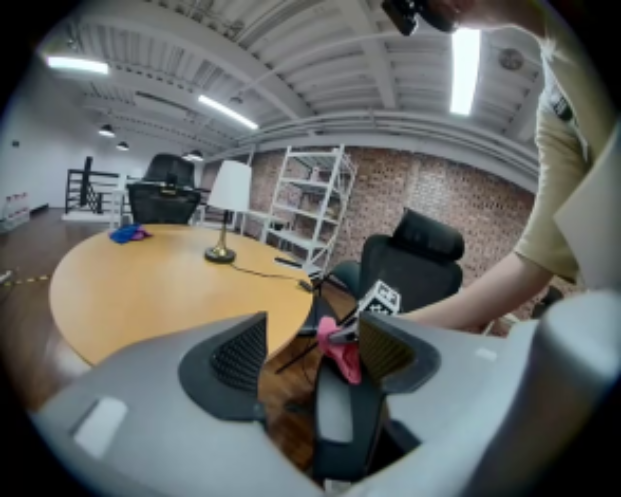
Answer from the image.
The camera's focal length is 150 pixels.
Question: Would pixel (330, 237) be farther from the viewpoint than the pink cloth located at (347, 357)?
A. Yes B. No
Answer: A

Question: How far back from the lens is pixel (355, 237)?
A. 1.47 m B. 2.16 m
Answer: B

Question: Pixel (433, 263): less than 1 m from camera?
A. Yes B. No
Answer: A

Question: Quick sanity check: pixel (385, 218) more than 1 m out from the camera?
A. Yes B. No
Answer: A

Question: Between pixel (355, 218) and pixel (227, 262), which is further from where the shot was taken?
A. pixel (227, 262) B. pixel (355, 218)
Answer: B

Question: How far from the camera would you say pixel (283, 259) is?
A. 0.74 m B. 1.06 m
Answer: A

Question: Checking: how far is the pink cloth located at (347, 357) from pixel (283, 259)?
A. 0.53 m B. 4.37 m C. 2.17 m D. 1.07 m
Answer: A

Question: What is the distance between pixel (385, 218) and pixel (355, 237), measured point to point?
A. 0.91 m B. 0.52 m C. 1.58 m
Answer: B

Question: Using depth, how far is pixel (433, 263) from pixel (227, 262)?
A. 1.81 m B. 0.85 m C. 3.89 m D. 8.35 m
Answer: B

